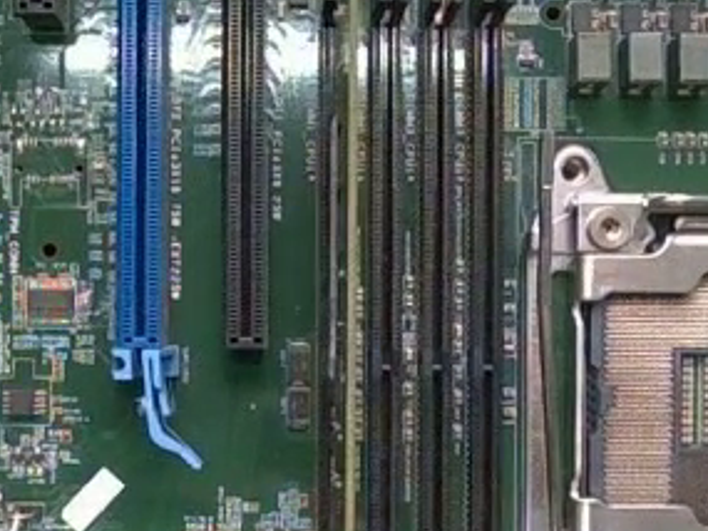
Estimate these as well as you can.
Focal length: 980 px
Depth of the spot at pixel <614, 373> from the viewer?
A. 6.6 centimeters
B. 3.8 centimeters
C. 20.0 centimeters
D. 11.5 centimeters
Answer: C.
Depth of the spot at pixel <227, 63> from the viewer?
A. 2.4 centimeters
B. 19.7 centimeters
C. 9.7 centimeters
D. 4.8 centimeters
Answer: B.
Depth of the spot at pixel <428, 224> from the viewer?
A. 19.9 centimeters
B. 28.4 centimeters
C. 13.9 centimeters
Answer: A.
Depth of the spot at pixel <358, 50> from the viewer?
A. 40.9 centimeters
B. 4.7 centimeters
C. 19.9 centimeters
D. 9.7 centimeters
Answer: C.
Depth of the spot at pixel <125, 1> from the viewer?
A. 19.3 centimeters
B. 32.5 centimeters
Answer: A.
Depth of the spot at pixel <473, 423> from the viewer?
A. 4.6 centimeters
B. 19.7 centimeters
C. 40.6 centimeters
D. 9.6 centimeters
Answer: B.
